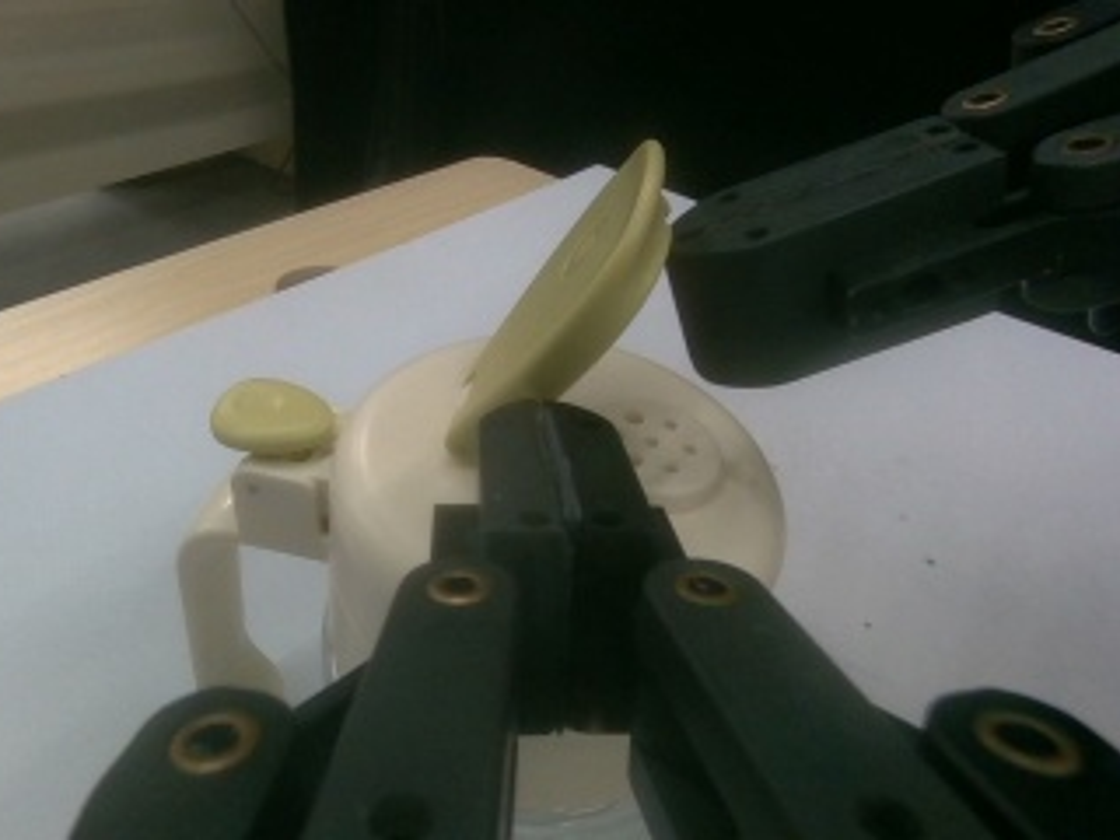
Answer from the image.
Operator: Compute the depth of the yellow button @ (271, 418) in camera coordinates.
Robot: Looks like 0.137 m.
